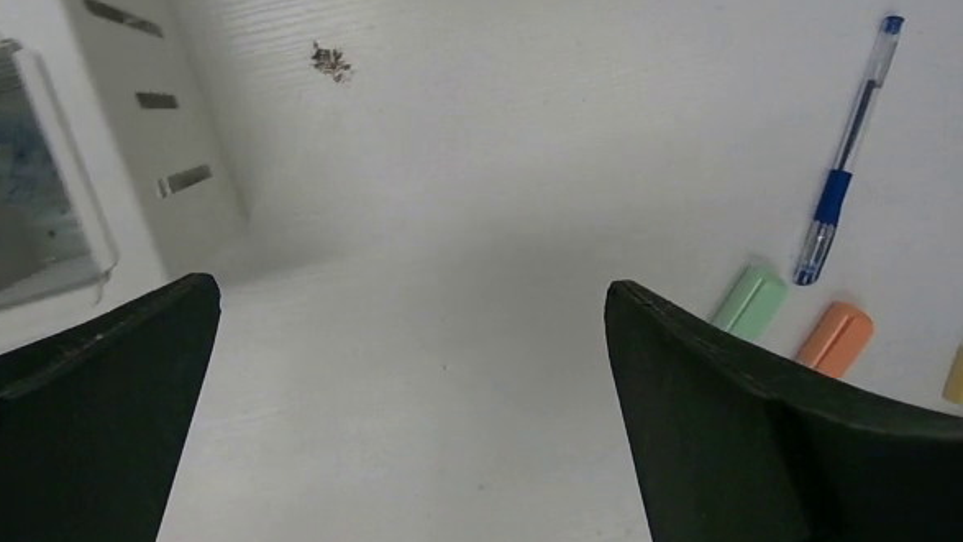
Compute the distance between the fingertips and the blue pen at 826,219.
301 mm.
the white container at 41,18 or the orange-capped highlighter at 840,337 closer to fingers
The white container.
